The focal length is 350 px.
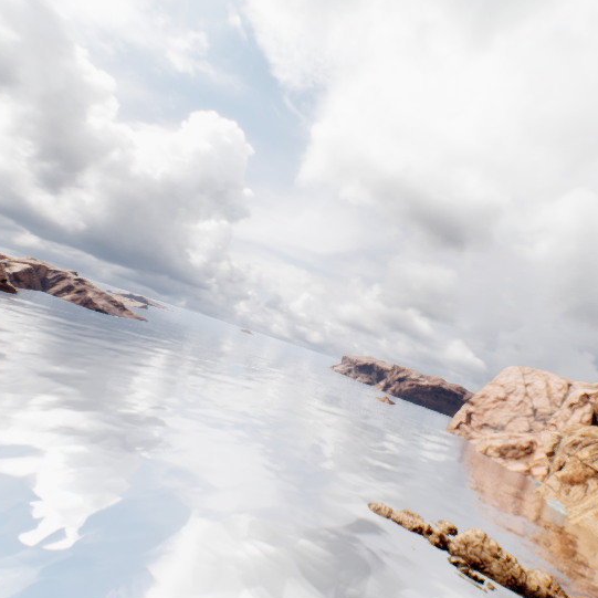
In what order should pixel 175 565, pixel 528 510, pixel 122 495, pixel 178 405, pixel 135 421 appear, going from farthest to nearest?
1. pixel 528 510
2. pixel 178 405
3. pixel 135 421
4. pixel 122 495
5. pixel 175 565

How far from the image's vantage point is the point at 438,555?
3129 centimetres

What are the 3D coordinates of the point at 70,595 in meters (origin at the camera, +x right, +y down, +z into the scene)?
(-10.12, 13.09, 16.72)

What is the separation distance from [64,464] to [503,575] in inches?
1392

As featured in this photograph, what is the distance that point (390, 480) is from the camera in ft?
154

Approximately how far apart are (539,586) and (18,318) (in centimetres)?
8822

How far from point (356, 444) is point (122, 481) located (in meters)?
40.9

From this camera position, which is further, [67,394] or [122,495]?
[67,394]

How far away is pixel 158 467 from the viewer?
30.8m

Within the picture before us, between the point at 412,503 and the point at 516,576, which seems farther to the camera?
the point at 412,503

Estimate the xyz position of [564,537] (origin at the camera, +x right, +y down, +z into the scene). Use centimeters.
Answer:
(3411, 3055, 4678)

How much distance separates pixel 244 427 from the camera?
162ft

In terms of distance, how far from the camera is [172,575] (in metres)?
19.8

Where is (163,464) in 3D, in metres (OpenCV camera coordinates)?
(-11.58, 14.10, 31.39)

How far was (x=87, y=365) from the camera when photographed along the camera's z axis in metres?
54.6

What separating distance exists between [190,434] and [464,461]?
199 feet

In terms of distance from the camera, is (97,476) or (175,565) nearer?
(175,565)

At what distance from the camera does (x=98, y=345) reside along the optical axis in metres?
71.6

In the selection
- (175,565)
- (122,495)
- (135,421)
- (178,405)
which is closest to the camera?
(175,565)

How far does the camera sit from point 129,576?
1877 centimetres

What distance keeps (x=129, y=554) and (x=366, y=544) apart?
1804cm

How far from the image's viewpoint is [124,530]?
72.1 ft

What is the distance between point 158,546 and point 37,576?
6.08 m
